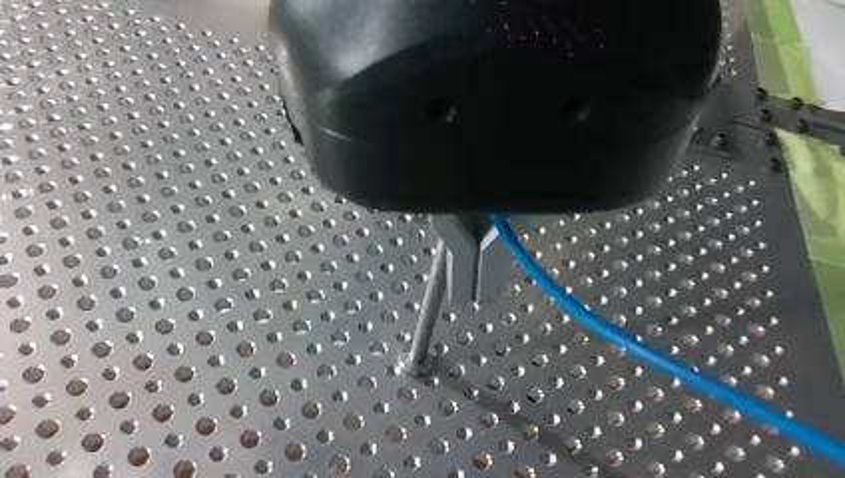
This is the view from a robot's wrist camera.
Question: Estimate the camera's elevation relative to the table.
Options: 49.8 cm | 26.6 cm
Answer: 26.6 cm

